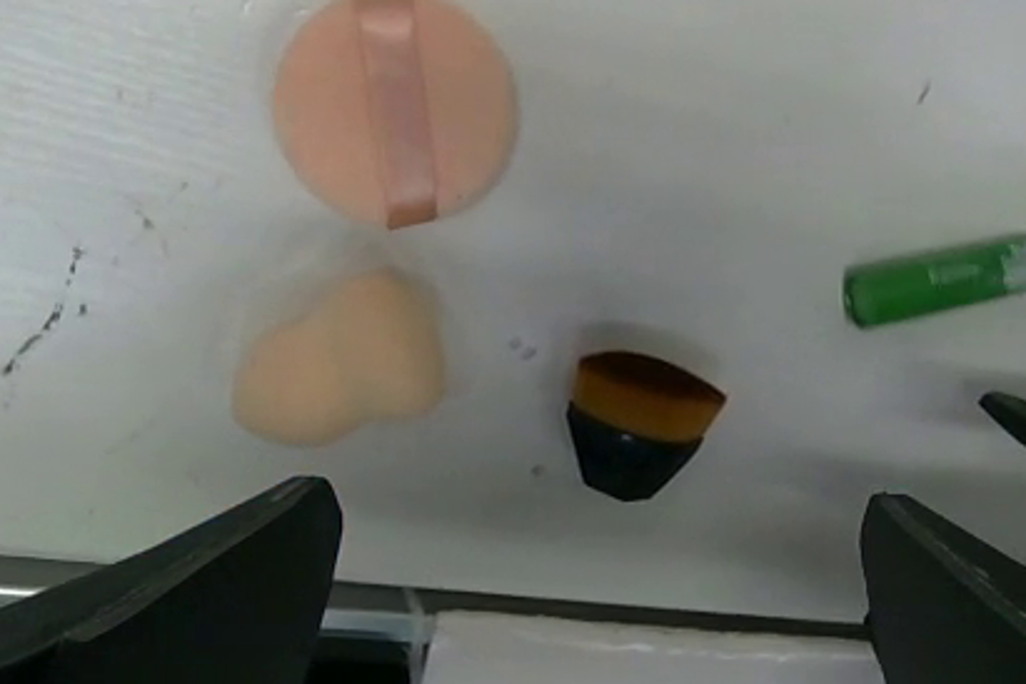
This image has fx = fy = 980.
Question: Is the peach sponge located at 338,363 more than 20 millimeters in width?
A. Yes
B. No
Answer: A

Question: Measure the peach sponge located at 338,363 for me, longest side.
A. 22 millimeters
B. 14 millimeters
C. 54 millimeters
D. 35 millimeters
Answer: C

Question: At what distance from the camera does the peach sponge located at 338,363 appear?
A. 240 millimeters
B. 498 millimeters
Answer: A

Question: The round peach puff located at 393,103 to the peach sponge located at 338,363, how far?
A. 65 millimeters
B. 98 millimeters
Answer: A

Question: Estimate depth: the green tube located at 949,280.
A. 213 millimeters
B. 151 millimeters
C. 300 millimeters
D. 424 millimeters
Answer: C

